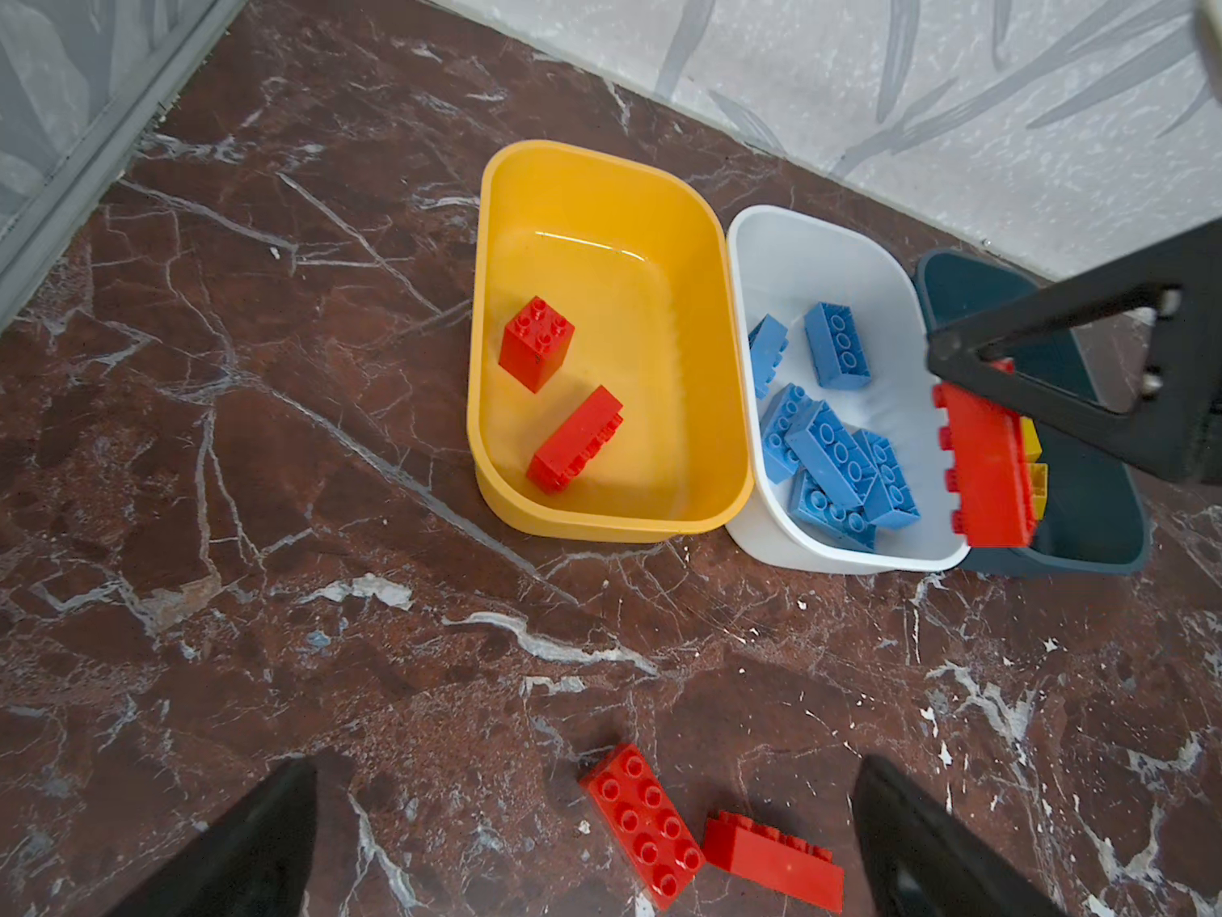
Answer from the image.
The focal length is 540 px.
A tool is carried from the blue lego near x=842, y=370 straight over to the short red lego near x=654, y=835. Does it head left or right in the picture?
Left

Would the blue lego near x=842, y=370 mostly fit inside a crop of the image's right half?
Yes

Suppose a fan blew on the shallow white plastic tub near x=799, y=263 from the side that faces the centre of the picture. Which way would it get pushed, left or right?
Right

